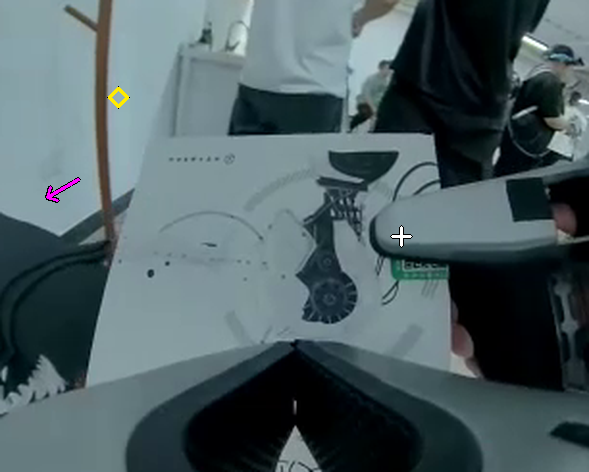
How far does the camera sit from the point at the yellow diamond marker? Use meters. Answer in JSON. {"result_m": 1.039}
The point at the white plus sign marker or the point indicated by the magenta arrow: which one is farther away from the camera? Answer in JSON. {"result": "point indicated by the magenta arrow"}
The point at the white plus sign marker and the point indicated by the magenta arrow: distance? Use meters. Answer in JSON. {"result_m": 1.197}
